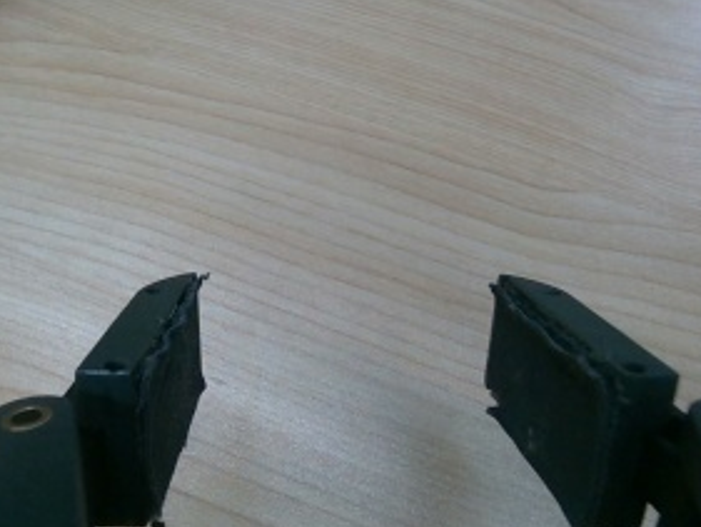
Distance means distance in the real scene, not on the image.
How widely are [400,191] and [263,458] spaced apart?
0.290ft

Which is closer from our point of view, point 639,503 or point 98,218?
point 639,503

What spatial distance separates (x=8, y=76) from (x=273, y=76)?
9.7cm

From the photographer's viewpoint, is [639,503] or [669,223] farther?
[669,223]

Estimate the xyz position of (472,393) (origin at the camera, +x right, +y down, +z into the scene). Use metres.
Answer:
(0.030, 0.032, 0.137)

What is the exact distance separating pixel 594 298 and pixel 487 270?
2.9cm

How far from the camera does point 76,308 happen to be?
0.465 feet

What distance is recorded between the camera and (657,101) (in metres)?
0.195

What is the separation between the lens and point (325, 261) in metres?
0.154

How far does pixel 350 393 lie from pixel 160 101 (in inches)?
4.76

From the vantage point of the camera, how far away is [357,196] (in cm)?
16.7

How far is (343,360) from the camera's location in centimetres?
13.9

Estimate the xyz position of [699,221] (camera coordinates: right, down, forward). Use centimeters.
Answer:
(10.2, -1.2, 16.9)

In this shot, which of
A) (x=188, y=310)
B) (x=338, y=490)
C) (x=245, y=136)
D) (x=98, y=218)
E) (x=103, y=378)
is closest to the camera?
(x=103, y=378)

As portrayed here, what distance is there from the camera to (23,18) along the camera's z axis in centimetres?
20.4

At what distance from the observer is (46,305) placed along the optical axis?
14.1cm

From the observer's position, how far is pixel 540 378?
3.38 inches

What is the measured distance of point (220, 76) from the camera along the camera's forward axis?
19.2cm

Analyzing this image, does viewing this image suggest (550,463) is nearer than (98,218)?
Yes

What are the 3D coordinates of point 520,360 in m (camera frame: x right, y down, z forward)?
(0.027, 0.016, 0.091)

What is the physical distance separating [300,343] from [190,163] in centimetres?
7.1

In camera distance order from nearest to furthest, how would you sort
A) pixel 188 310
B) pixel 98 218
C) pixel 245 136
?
1. pixel 188 310
2. pixel 98 218
3. pixel 245 136

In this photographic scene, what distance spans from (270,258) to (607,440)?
0.102 m
